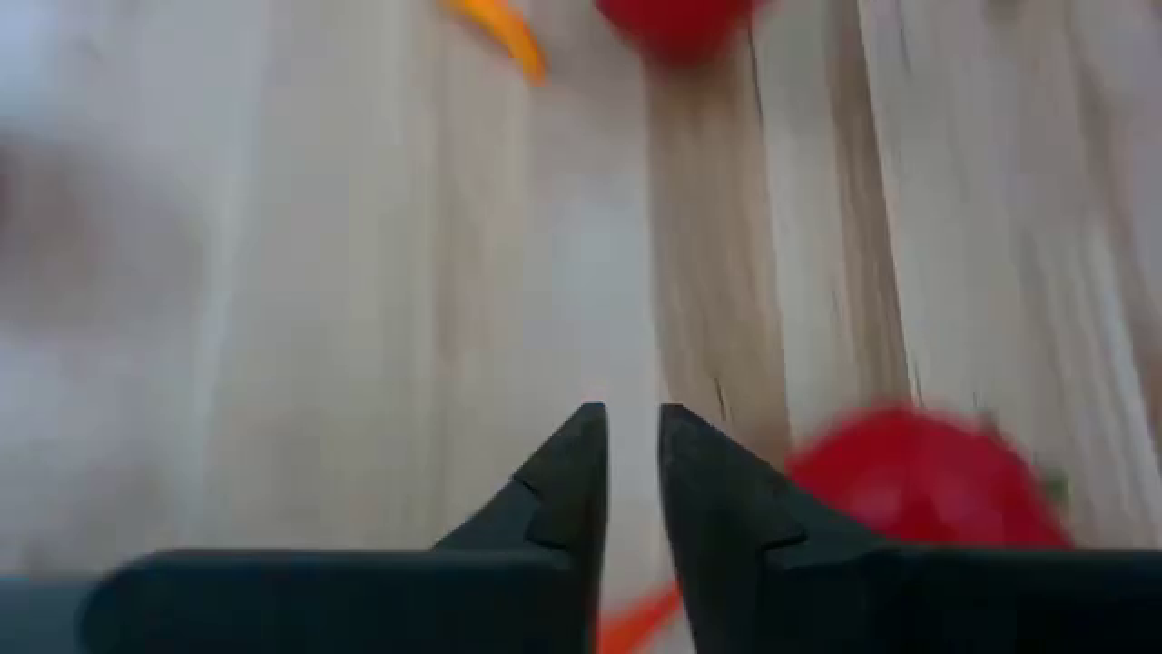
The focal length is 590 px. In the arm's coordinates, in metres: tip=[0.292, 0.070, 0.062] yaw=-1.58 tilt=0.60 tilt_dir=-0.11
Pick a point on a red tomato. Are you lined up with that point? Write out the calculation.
Red tomato: at (921, 475)
Going straight down, the gripper lands at: (602, 453)
Error right in the image ≈ 0.067 m
Error up in the image ≈ -0.007 m
Image right, in the arm's axes = (cos(yaw), sin(yaw)) = (cos(-1.58), sin(-1.58)) = (-0.009, -1.000)
Image up, in the arm's axes = (-sin(yaw), cos(yaw)) = (1.000, -0.009)
Move = error right × image right + error up × image up = 0.067 × (-0.009, -1.000) + (-0.007) × (1.000, -0.009) = (-0.008, -0.067) m
Target = tip + move = (0.292, 0.070) + (-0.008, -0.067) = (0.284, 0.003) m
Distance to move = √((-0.008)² + (-0.067)²) = 0.067 m
Lined up (within 0.02 m)? 0.067 ≥ 0.02, so no
